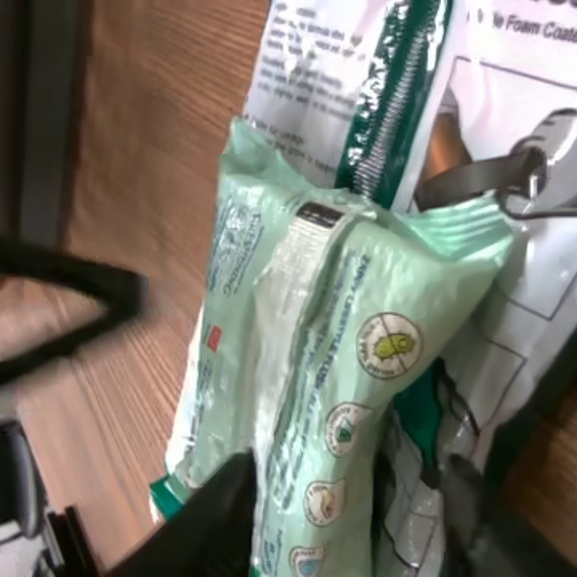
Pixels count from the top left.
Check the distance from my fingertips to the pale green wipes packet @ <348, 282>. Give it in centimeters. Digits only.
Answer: 3.8
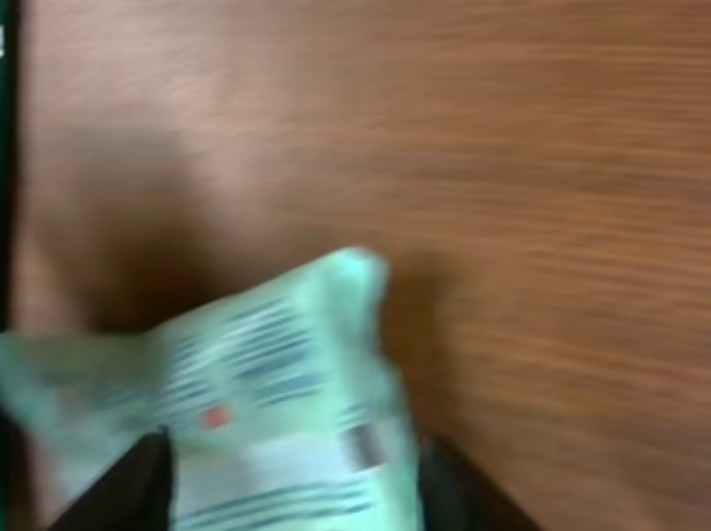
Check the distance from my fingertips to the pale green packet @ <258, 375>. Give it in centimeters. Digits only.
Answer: 6.6
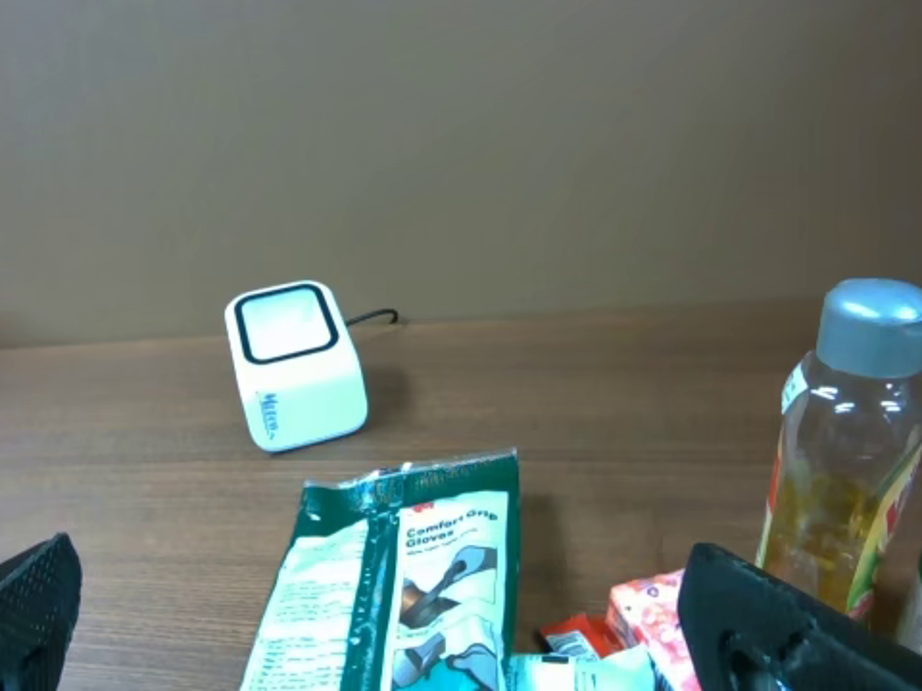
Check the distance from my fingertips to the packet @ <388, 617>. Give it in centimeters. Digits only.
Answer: 21.1
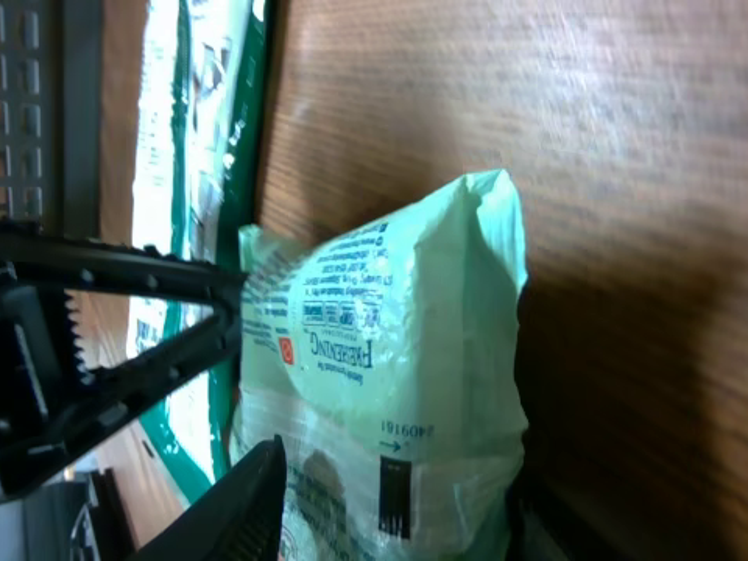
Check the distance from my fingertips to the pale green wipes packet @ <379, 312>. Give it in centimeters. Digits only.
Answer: 3.4
